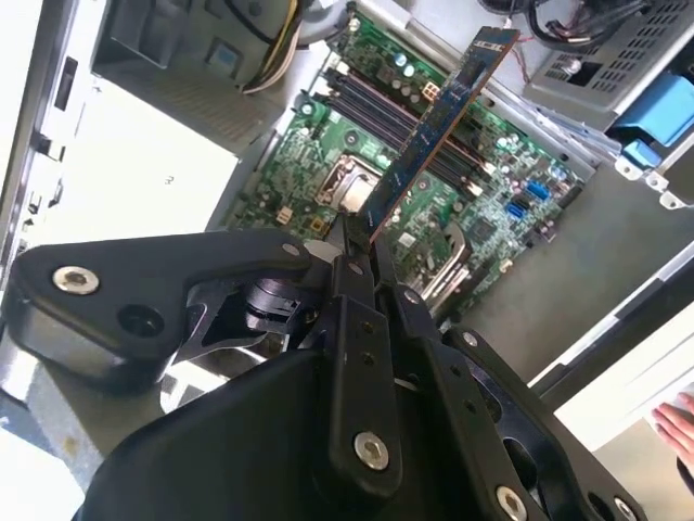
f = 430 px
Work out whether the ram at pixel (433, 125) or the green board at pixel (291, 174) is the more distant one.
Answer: The green board.
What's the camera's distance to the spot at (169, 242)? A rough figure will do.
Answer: Approx. 9 cm.
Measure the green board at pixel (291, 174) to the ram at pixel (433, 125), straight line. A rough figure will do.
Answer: Approx. 25 cm.
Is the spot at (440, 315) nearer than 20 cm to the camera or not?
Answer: No.
